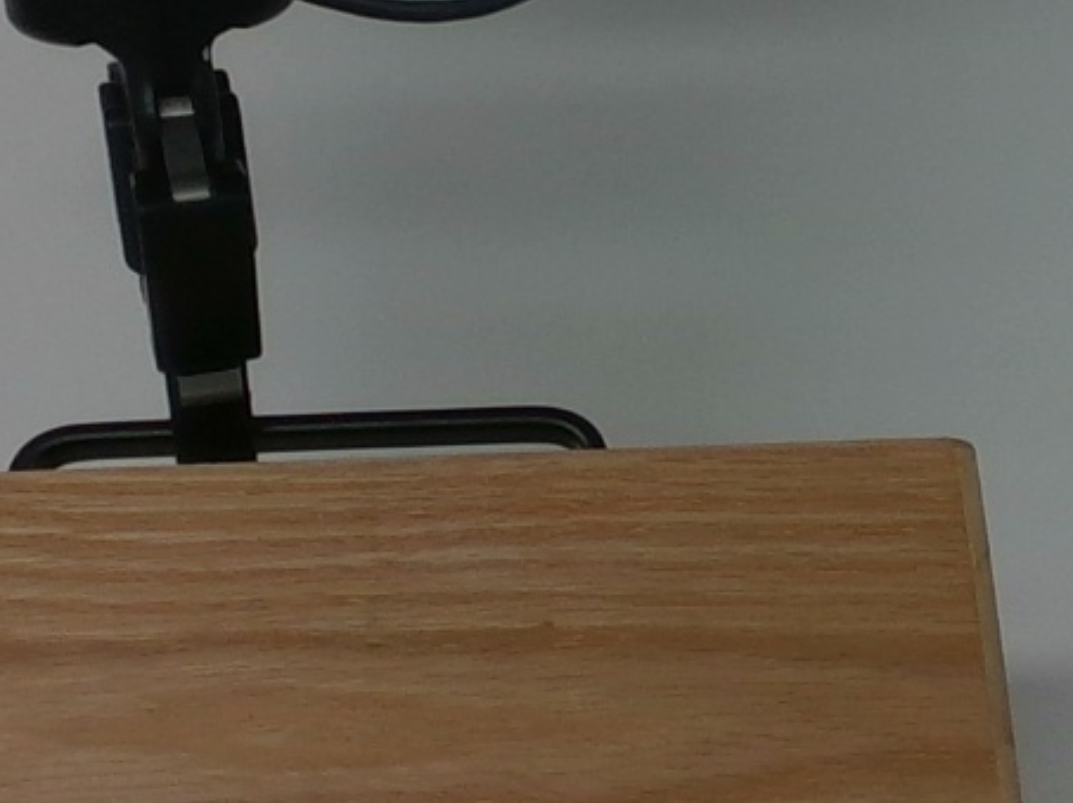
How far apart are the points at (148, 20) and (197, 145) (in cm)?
3.4
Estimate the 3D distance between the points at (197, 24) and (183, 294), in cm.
6.7
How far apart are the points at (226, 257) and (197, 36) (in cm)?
5.6
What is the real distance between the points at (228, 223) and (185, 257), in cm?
1.8
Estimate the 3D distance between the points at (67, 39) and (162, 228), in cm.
5.6
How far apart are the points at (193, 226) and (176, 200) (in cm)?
0.9
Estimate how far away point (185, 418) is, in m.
0.57
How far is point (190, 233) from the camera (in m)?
0.51
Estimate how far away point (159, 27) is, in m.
0.52
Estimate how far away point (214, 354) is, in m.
0.55
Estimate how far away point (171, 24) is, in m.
0.52
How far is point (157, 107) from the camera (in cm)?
52.9
